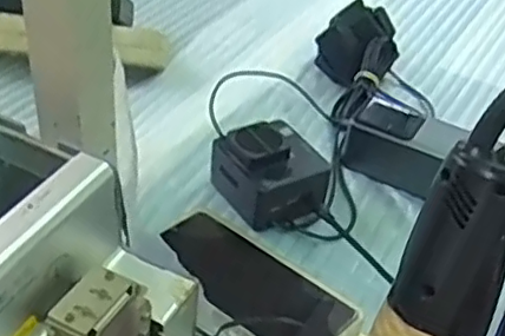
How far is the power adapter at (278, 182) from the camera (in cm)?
60.1
